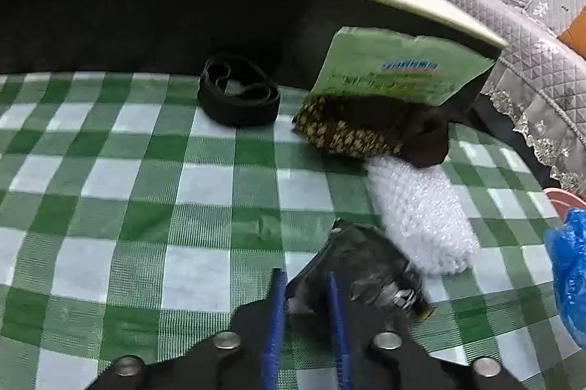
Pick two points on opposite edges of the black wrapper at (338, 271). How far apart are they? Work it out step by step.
Actual size: about 5.1 cm
Edges: (295, 275), (414, 266)
Apparent size = sqrt((414 - 295)^2 + (275 - 266)^2) = 119 px
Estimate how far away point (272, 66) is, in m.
0.241
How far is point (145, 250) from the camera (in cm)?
14.2
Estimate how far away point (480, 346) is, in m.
0.146
